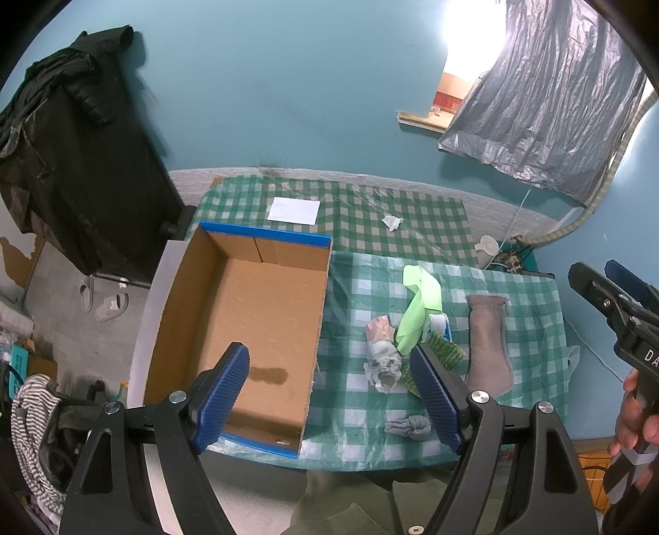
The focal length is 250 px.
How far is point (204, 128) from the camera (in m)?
0.787
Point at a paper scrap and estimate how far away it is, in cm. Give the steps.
Position in the image: (287, 210)
Edge pixels: (270, 208), (317, 213)
Size in the image = √((317 - 270)² + (213 - 208)²) = 47 px
Actual size ≈ 19.0 cm
Depth = focal length · actual size / size in the image = 250 · 19.0 / 47 = 101.1 cm
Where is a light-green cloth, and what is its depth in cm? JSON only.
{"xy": [426, 301], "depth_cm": 41.5}
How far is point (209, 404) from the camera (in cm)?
7.1
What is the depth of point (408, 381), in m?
0.379
